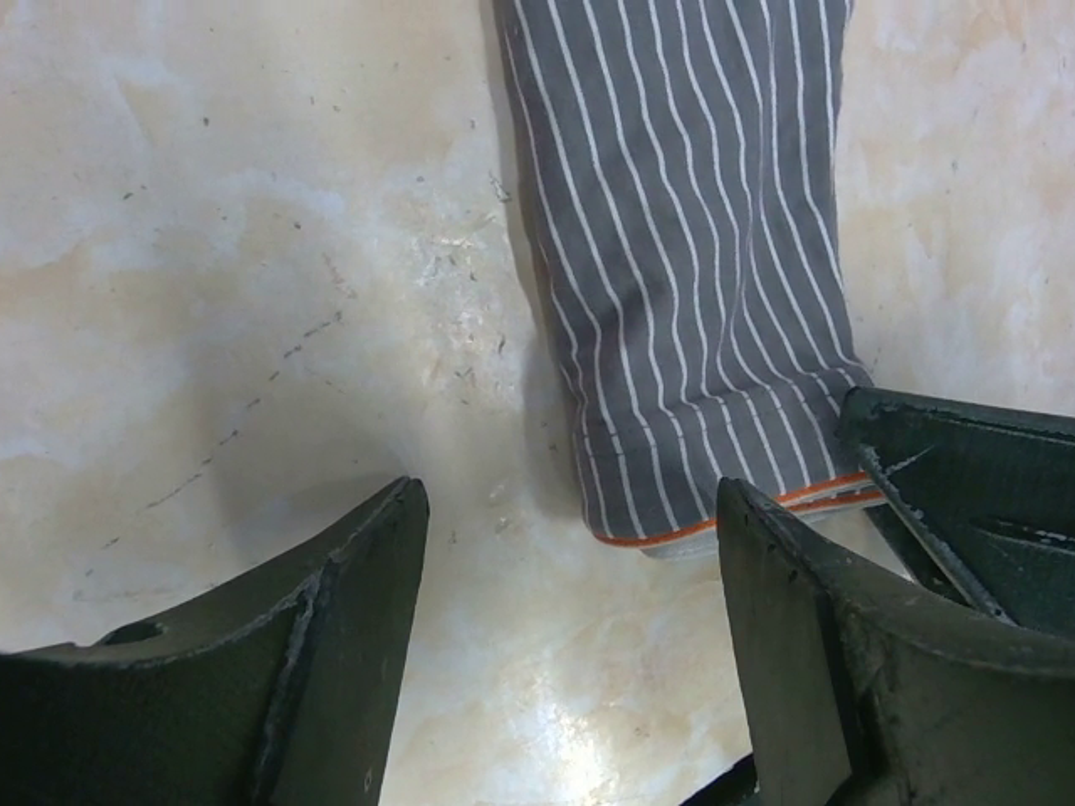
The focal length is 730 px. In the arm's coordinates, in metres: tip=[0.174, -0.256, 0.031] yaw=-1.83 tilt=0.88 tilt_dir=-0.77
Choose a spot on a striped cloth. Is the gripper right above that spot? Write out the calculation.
Striped cloth: at (672, 91)
Spot straight below the gripper: (521, 477)
Gap right in the picture ≈ 0.026 m
Gap up in the picture ≈ 0.084 m
Picture right, in the arm's axes = (cos(yaw), sin(yaw)) = (cos(-1.83), sin(-1.83)) = (-0.256, -0.967)
Picture up, in the arm's axes = (-sin(yaw), cos(yaw)) = (0.967, -0.256)
Move = gap right × picture right + gap up × picture up = 0.026 × (-0.256, -0.967) + 0.084 × (0.967, -0.256) = (0.075, -0.047) m
New position = tip + move = (0.174, -0.256) + (0.075, -0.047) = (0.249, -0.303) m
Distance to move = √(0.075² + (-0.047)²) = 0.089 m
Lined up (within 0.02 m)? 0.089 ≥ 0.02, so no
